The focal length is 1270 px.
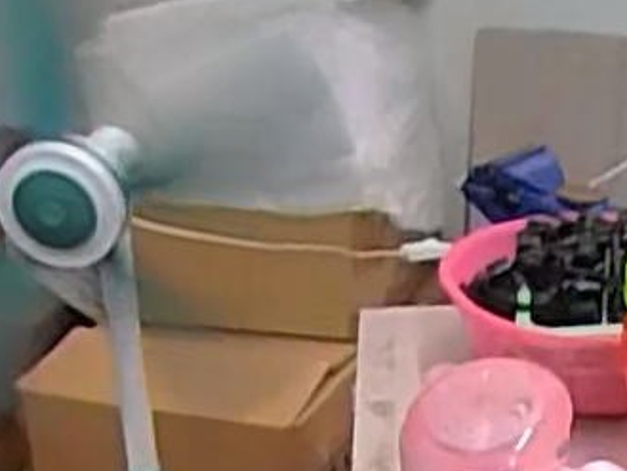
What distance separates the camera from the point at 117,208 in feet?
3.497

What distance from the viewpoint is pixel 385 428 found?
759mm

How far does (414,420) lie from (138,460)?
709 mm

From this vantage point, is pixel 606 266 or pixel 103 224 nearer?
pixel 606 266

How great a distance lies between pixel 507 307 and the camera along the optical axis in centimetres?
74.0

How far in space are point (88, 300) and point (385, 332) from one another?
51.02 inches

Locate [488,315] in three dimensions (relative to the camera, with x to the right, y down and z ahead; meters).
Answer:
(0.102, 0.047, 0.734)

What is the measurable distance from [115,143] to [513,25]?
0.767 metres

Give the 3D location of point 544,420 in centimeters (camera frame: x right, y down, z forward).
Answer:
(10.3, 8.3, 56.0)

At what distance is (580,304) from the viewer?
29.08 inches

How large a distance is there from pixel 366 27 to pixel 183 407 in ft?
1.772

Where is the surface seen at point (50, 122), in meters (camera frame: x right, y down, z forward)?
(-0.242, -0.104, 1.211)

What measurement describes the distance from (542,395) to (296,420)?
1.041 m

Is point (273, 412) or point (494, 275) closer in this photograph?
point (494, 275)

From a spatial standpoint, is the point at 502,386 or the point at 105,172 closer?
the point at 502,386

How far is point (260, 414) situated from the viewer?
1641mm

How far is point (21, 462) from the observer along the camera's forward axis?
1.857m

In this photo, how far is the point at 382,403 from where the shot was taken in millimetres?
780

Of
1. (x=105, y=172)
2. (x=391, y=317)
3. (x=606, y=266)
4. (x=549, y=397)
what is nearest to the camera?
(x=549, y=397)

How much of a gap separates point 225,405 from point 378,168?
0.398 meters

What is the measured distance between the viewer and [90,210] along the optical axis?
105.7 cm

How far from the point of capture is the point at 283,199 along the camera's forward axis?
1.710 metres

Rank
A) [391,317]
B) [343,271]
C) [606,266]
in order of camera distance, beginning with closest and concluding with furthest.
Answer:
1. [606,266]
2. [391,317]
3. [343,271]
